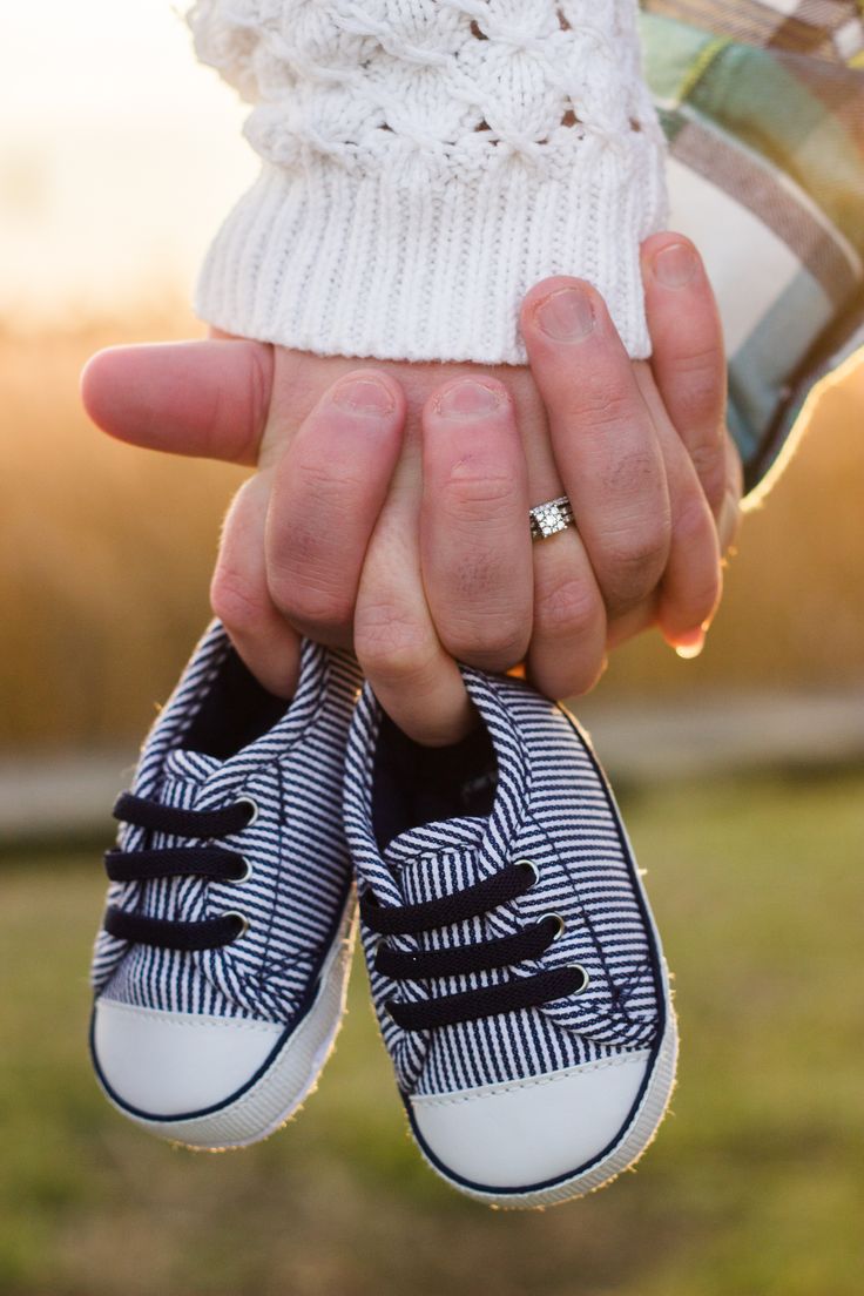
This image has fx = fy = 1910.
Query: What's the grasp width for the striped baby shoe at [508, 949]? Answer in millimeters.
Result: Around 51 mm, I'd say.
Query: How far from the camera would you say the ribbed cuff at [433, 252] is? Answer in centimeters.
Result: It's roughly 34.5 cm from the lens.
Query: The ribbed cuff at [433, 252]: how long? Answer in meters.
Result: Probably 0.084 m.
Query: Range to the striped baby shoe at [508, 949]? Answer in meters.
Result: 0.340 m, roughly.
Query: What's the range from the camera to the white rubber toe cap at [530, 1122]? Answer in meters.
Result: Close to 0.337 m.
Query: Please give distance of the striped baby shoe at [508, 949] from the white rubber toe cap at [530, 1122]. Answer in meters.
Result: Best guess: 0.031 m.
